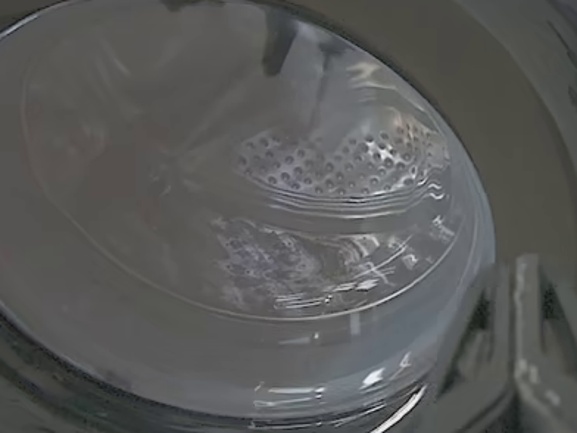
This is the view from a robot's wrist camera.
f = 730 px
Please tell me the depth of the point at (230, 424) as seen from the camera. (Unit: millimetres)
534 millimetres
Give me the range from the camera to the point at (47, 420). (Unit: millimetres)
530 millimetres
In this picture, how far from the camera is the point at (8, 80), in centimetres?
40.1 centimetres
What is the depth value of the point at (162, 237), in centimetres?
48.5 centimetres
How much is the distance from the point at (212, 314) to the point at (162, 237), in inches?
2.4 inches
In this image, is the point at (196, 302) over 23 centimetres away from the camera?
yep
